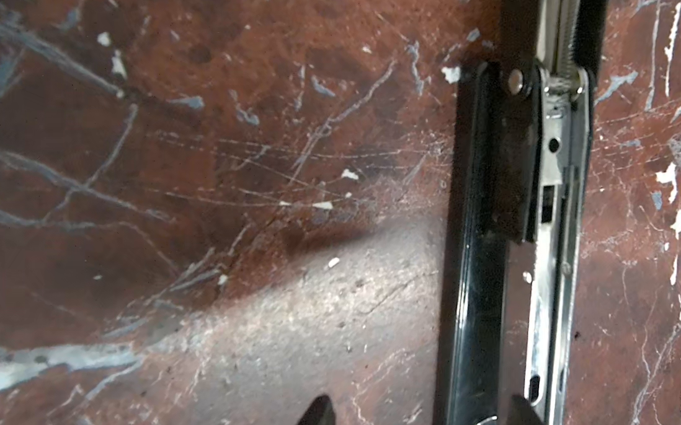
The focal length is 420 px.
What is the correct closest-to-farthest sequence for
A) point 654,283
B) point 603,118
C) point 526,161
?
1. point 526,161
2. point 603,118
3. point 654,283

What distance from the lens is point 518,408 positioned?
3.32 inches

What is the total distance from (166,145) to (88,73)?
2.1cm

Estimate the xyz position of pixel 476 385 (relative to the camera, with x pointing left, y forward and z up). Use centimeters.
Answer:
(-5.0, 14.8, -5.8)

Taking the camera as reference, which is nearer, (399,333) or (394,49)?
(394,49)

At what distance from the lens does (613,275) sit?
6.22 inches

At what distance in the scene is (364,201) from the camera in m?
0.128

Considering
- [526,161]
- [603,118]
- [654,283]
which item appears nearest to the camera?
[526,161]

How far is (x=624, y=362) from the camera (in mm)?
174

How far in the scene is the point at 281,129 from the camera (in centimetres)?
11.7

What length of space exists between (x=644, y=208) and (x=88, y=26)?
7.49 inches

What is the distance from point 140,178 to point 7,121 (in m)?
0.027

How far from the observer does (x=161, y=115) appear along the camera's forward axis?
0.365 feet

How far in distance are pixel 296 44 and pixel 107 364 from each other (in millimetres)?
94

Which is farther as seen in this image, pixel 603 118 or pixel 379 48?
pixel 603 118

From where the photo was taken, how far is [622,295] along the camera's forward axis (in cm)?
16.3

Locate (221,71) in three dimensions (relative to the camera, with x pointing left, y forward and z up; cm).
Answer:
(2.9, 11.1, 3.4)

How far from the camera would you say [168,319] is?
12.7 centimetres

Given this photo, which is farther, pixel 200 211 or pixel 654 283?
pixel 654 283

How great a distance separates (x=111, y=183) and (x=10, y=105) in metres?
0.024

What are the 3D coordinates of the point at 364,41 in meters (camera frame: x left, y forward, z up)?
(-0.008, 0.114, 0.045)

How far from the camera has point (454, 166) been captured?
0.429 ft

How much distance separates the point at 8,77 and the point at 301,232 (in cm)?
7.2
